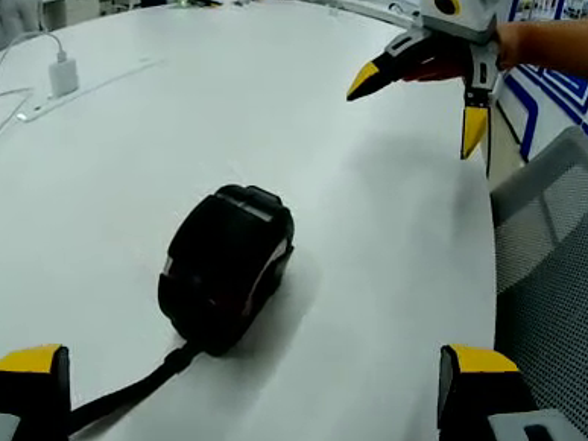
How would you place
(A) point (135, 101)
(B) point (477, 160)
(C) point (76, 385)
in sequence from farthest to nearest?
(B) point (477, 160) → (A) point (135, 101) → (C) point (76, 385)

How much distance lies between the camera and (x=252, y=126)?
1.219 feet

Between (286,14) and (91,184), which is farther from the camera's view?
(286,14)

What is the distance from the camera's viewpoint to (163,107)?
37.4cm

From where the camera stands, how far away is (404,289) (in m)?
0.241

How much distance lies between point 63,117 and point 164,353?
34.4 cm

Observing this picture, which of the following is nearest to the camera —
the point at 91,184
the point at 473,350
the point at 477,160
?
the point at 473,350

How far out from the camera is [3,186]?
225 millimetres

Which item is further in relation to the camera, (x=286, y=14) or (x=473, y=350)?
(x=286, y=14)

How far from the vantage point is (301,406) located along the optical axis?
16.6cm

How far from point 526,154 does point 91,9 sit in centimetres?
468.5

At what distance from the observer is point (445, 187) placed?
35.9 cm

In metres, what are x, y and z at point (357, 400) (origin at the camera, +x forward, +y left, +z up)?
(0.173, -0.041, -0.111)

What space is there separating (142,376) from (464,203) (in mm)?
363

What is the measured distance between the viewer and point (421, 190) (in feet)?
1.124

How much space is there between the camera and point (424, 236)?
0.290 metres

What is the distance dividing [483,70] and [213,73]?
40.8 cm

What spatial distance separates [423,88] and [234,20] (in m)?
0.614

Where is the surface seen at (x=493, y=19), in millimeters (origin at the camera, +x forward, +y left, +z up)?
(226, -204, 192)

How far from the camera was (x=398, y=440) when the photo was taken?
15.7cm

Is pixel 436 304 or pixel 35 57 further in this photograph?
pixel 35 57

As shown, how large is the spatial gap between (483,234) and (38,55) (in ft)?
2.991

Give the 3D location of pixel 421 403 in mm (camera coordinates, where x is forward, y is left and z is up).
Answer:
(176, -86, -121)
